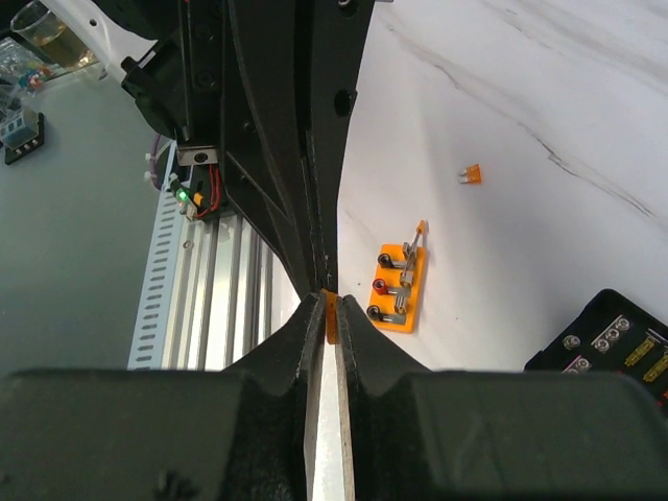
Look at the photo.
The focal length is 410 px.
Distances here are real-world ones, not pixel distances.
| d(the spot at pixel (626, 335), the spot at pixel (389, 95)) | 34 cm |
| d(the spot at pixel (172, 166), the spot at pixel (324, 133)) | 44 cm |
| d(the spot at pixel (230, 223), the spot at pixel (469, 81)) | 31 cm |
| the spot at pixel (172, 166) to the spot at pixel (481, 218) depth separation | 16 cm |
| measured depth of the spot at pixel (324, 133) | 15 cm |
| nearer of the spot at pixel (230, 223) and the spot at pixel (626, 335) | The spot at pixel (626, 335) |
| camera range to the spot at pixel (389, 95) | 48 cm |
